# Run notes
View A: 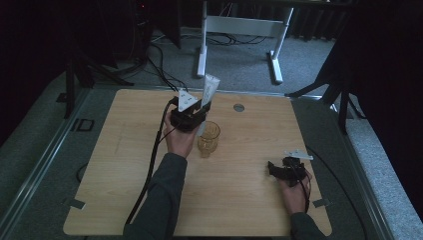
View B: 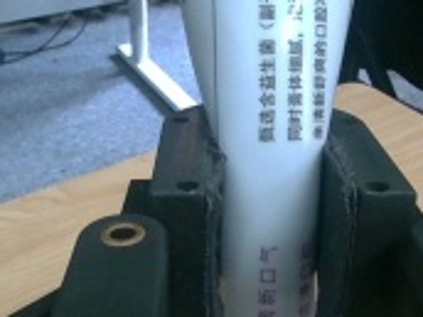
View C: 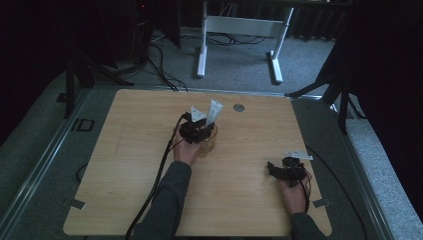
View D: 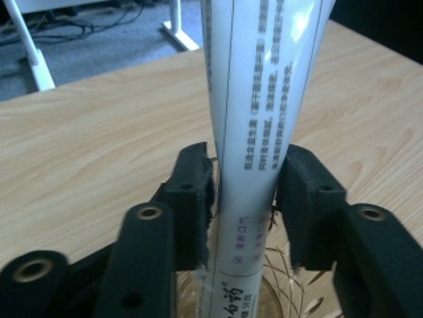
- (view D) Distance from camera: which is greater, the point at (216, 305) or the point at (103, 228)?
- My answer is the point at (103, 228).
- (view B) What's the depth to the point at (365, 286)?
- 8.2 cm, roughly.
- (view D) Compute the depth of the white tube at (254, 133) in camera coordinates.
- The depth is 8.6 cm.
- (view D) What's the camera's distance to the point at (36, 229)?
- The depth is 20.3 cm.
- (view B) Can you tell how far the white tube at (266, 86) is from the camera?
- 8.6 cm or so.
